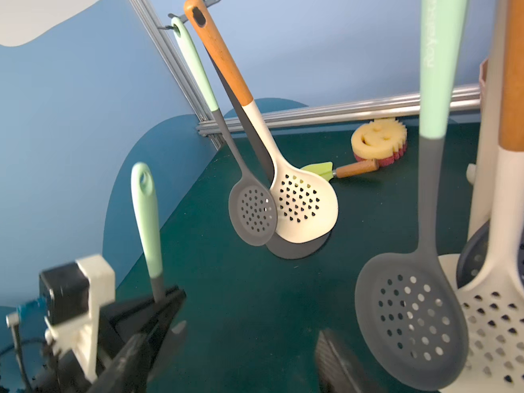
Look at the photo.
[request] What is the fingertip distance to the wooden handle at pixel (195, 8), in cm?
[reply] about 30.5 cm
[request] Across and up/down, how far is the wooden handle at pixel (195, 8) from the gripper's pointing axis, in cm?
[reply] left by 3.8 cm / up by 12.7 cm
